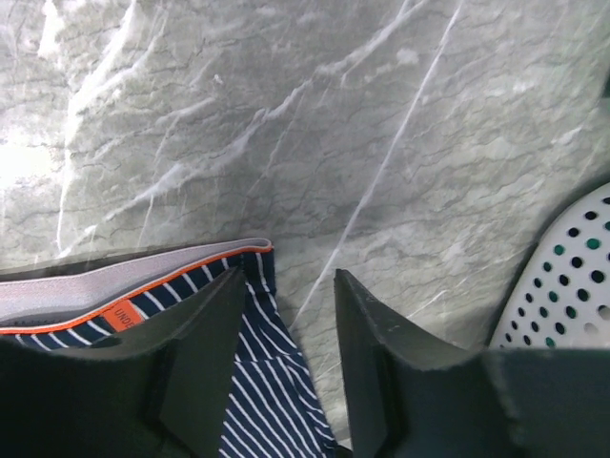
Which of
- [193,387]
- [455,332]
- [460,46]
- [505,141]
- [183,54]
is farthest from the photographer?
[455,332]

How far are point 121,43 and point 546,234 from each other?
0.221 meters

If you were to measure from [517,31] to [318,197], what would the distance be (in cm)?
9.7

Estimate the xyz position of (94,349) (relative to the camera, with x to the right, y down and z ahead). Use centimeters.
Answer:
(-3.9, 2.2, 6.8)

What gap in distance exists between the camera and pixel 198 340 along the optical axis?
85 millimetres

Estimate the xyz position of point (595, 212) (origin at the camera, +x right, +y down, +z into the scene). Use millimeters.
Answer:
(149, -10, 188)

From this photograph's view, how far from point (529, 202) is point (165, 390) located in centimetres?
20.0

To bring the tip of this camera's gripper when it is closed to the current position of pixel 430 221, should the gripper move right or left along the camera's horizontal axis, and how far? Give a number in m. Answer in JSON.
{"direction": "right", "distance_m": 0.066}

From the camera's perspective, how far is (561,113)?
169 mm

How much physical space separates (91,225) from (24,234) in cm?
2.0

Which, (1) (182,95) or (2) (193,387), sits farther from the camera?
(1) (182,95)

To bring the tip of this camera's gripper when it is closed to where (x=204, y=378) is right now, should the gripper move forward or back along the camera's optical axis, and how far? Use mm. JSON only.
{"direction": "back", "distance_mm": 59}

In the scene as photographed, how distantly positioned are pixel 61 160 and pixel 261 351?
121 mm

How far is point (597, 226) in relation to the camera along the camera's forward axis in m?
0.183

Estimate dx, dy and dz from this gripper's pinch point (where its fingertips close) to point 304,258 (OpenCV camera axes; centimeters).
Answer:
(0.6, -0.6, 1.4)

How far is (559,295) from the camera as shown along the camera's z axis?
0.192 m

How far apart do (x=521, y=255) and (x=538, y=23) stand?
0.130m

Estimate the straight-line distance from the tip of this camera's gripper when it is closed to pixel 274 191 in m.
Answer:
0.034

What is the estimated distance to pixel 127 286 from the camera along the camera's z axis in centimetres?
13.8

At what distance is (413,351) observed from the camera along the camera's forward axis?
0.071 m

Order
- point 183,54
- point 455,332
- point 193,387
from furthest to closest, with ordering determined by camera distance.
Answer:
point 455,332, point 183,54, point 193,387

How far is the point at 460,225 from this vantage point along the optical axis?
0.614 ft

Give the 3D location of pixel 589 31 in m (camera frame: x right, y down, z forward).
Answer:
(0.116, -0.081, 0.150)

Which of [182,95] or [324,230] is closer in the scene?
[182,95]

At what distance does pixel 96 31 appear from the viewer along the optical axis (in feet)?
0.317

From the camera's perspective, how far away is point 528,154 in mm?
176

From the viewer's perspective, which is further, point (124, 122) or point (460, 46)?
point (460, 46)
